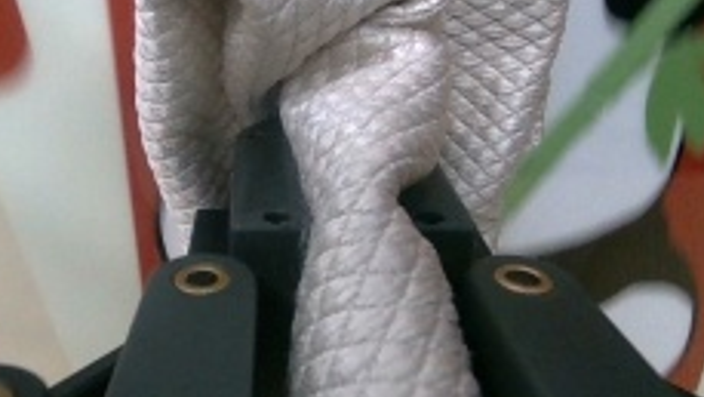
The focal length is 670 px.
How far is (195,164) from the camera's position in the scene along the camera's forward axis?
99mm

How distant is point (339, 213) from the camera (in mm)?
81

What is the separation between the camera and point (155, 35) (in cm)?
8.4

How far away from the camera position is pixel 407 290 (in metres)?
0.073

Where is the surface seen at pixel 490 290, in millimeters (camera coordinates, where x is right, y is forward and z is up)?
(14, 74, -10)

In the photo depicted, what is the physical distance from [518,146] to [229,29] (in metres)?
0.052

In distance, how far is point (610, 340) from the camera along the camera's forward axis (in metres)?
0.067

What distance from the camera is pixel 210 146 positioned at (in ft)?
0.327

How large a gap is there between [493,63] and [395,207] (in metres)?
0.034

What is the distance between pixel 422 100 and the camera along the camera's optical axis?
0.093 meters

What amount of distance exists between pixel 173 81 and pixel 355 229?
0.108 feet

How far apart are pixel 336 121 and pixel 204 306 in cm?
3.4

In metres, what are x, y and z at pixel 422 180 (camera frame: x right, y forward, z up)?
(0.009, 0.094, 0.003)

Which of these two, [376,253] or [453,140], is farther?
[453,140]

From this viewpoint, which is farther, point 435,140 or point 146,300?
point 435,140

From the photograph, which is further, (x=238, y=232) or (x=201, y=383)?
(x=238, y=232)

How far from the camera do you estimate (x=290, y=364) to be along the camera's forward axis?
0.072 m

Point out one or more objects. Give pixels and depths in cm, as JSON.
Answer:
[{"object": "bunched cream quilted cloth", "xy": [361, 41], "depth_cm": 9.3}]
